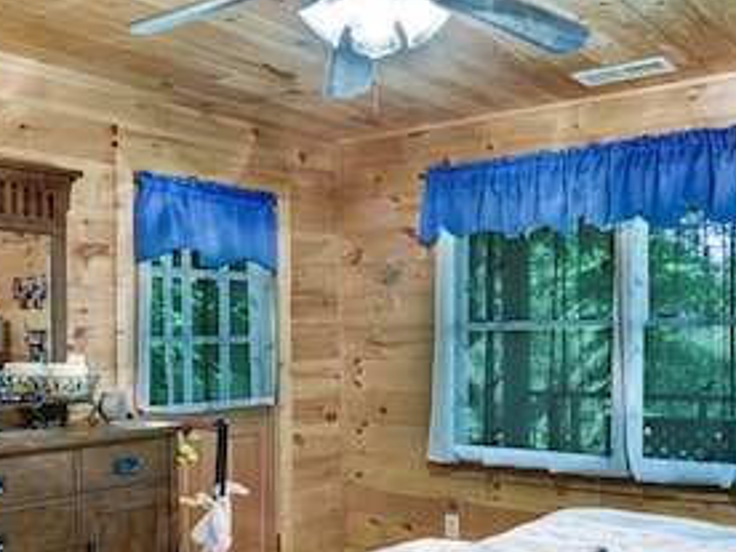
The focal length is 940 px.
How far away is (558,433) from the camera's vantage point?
13.8 feet

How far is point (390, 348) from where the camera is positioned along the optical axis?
478cm

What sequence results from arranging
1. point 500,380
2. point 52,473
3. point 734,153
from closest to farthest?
point 52,473
point 734,153
point 500,380

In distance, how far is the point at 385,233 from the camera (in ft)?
15.9

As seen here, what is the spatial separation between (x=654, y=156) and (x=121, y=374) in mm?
2390

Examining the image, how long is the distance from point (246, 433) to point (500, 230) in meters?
1.54

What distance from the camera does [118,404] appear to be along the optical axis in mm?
3655

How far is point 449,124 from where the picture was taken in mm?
4611

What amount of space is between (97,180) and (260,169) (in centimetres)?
93

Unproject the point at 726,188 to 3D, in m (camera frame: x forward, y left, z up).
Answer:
(3.72, -1.41, 0.34)

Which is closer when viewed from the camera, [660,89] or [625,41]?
[625,41]

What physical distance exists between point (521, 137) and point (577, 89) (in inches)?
17.1

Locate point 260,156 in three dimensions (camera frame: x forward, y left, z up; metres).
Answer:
(4.63, 0.52, 0.57)

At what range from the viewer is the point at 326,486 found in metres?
4.84

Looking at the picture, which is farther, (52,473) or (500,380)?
(500,380)

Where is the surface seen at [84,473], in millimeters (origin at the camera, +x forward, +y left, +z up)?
(3212, 975, -681)

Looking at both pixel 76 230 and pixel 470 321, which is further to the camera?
pixel 470 321

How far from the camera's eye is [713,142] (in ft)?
12.4

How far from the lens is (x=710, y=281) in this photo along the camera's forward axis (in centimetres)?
386

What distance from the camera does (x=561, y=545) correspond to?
2.46 meters

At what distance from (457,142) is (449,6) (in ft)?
7.25

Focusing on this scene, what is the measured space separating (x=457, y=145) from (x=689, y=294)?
4.38ft

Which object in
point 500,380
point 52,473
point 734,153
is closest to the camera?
point 52,473
